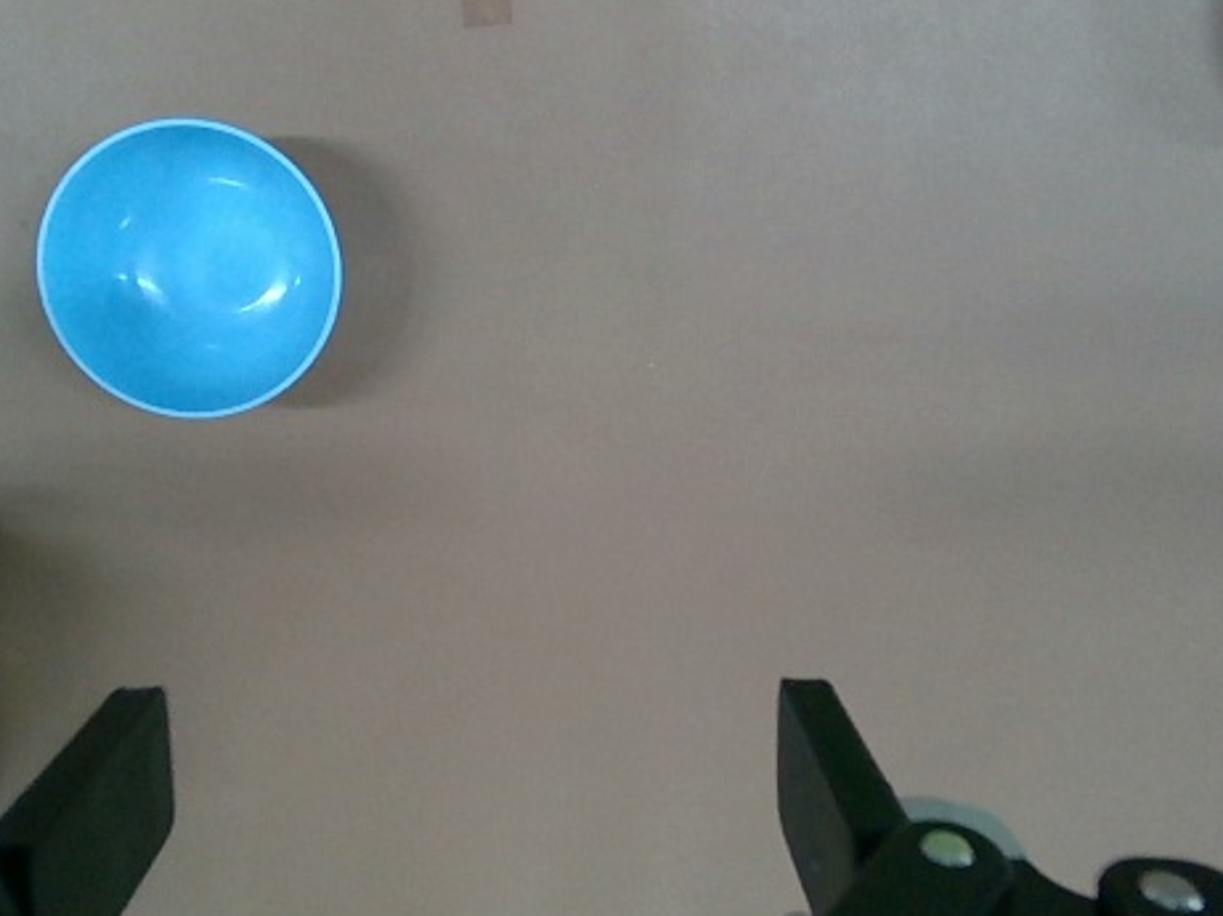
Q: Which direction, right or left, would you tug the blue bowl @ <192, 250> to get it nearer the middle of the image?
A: Right.
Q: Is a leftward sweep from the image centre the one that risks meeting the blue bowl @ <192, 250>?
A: Yes.
